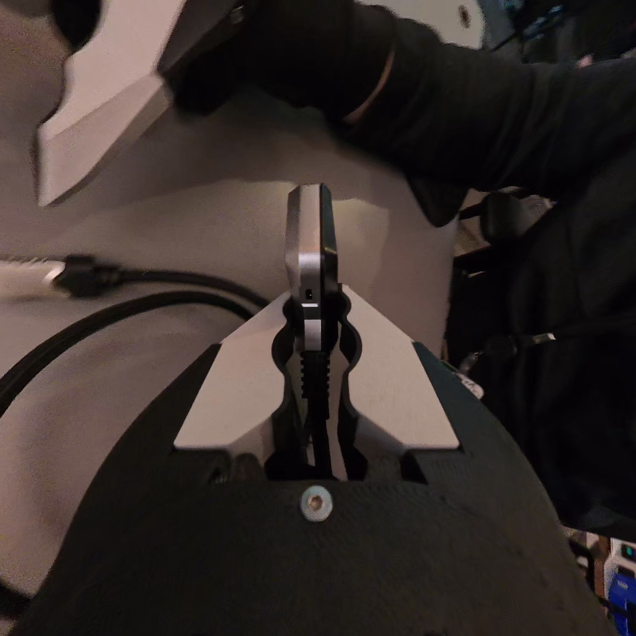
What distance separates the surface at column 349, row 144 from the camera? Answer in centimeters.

27.7 cm

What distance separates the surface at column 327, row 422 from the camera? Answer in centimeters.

24.6 cm

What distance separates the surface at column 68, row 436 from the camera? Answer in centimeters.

13.9 cm

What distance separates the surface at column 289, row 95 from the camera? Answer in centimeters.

19.4 cm

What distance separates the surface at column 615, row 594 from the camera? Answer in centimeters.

118.3 cm

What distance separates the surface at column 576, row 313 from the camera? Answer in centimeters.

26.3 cm

